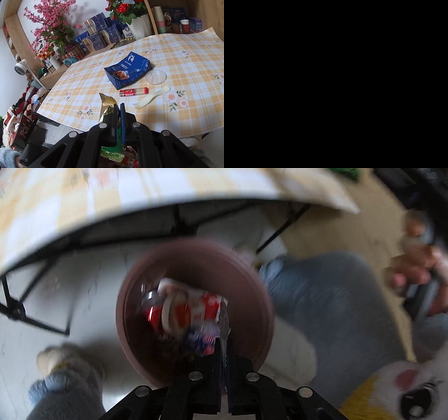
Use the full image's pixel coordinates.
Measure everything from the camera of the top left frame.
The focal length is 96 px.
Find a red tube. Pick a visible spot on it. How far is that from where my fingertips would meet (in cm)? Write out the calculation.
Where the fingertips would meet: at (119, 109), depth ~ 12.9 cm
Red tube: at (133, 91), depth ~ 27.4 cm
Ahead = object depth - fingertip depth = 27.4 - 12.9 = 14.5 cm
Right of the fingertips ~ 4.4 cm
Down from the fingertips ~ -1.2 cm
Total distance = sqrt(ahead**2 + right**2 + down**2) = sqrt(14.5**2 + 4.4**2 + (-1.2)**2) = 15.2 cm
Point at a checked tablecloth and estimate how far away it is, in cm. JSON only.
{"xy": [195, 61], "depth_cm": 26.4}
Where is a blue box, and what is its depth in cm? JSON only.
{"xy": [129, 69], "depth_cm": 35.8}
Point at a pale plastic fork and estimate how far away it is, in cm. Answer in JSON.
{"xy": [150, 98], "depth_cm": 24.3}
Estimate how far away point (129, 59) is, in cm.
38.6
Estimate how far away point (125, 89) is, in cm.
29.4
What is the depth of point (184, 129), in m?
0.147
